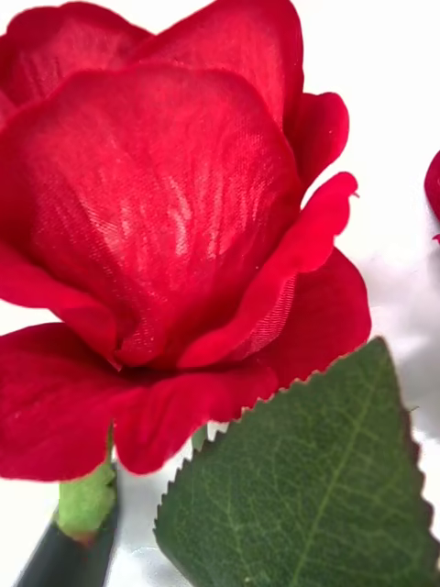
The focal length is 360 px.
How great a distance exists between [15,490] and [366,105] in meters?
0.16

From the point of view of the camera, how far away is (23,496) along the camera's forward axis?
0.333ft

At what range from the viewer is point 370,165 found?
113 millimetres

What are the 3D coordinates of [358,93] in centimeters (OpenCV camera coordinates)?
(4.6, -6.4, 11.4)

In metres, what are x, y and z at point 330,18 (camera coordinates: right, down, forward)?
(0.037, -0.089, 0.115)

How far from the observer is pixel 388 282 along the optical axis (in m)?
0.11

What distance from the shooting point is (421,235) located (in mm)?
112

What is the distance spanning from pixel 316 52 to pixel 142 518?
6.00 inches

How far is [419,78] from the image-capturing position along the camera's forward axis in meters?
0.12

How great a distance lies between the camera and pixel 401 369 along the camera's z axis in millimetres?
110

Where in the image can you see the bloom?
(155, 228)

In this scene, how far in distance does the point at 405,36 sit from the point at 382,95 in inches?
0.86

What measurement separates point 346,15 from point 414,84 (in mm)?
32

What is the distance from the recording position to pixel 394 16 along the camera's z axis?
4.57 inches

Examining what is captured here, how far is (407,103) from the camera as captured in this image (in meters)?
0.12
